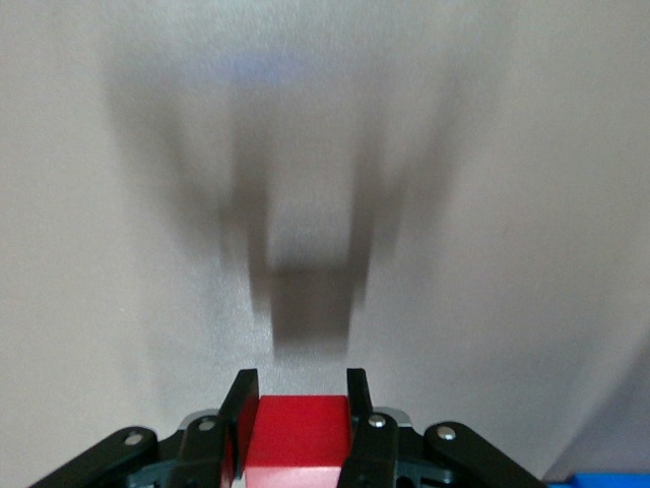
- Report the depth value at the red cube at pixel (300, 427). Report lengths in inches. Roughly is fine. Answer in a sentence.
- Seen from the camera, the red cube at pixel (300, 427) lies at a depth of 5 in.
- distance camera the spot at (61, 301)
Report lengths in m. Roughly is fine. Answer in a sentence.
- The spot at (61, 301) sits 0.17 m from the camera.
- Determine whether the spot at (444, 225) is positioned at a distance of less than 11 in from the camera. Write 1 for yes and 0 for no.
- 1
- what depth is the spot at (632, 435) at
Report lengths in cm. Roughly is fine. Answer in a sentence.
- The spot at (632, 435) is at a depth of 24 cm.
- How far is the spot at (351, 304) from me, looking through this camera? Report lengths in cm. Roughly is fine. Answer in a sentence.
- The spot at (351, 304) is at a depth of 18 cm.
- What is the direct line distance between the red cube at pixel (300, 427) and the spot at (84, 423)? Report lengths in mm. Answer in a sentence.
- The direct distance between the red cube at pixel (300, 427) and the spot at (84, 423) works out to 130 mm.
